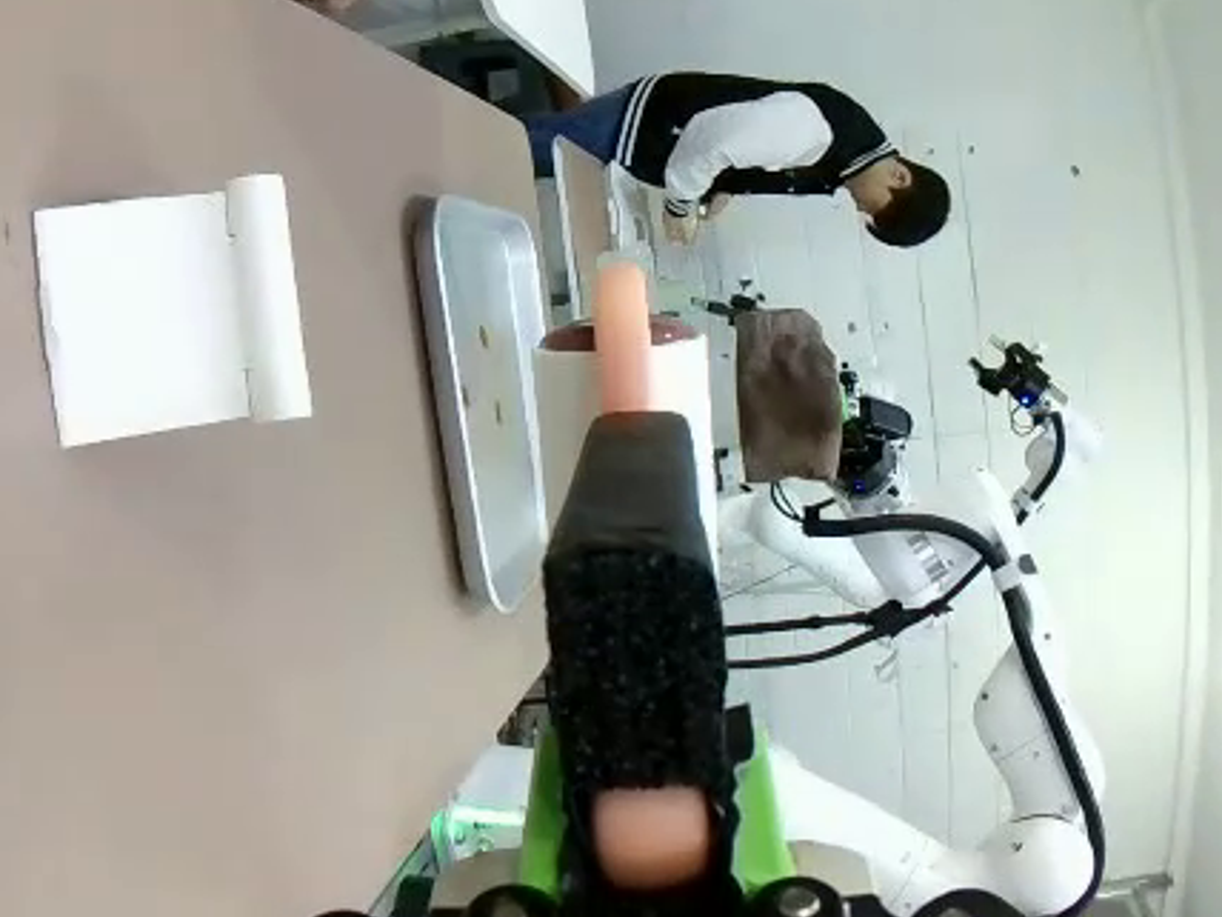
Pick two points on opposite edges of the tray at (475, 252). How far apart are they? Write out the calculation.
Actual span ≈ 36.5 cm
Edges: (469, 200), (517, 603)
Span in pixels = √((517 − 469)² + (603 − 200)²) = 406 px
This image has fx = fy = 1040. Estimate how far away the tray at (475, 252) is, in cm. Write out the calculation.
Distance from the camera = focal length × actual span ÷ span in pixels = 1040 × 36.5 ÷ 406 = 93.5 cm
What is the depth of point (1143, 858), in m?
3.391
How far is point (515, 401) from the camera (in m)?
1.054
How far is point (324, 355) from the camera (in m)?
0.654
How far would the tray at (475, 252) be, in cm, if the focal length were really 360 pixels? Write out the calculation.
Distance from the camera = focal length × actual span ÷ span in pixels = 360 × 36.5 ÷ 406 = 32.4 cm
